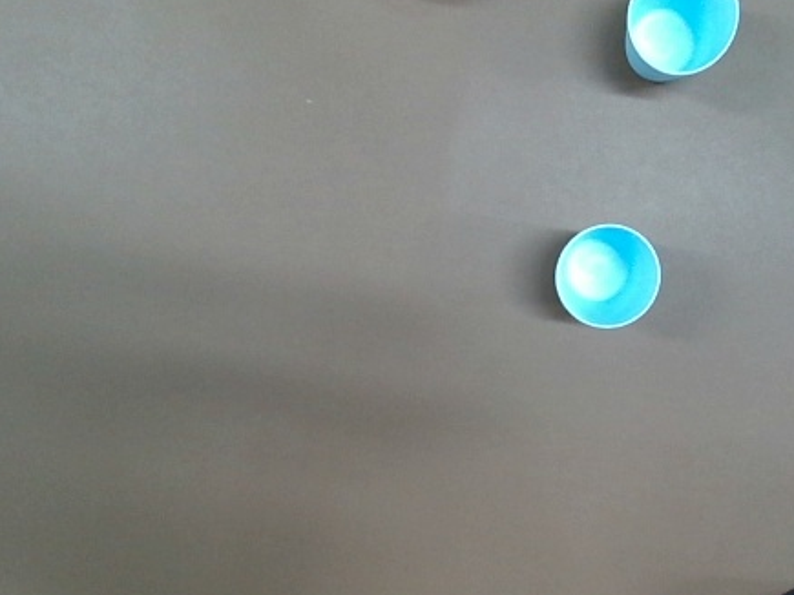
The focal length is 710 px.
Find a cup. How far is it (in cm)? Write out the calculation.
Position in the image: (683, 4)
Edge pixels: (626, 19), (738, 19)
Apparent span = 738 - 626 = 112 px
True span: about 8.5 cm
Depth = focal length * true span / apparent span = 710 * 8.5 / 112 = 53.9 cm
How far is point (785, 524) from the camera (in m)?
0.64
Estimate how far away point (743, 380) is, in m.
0.62
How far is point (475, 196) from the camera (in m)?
0.59
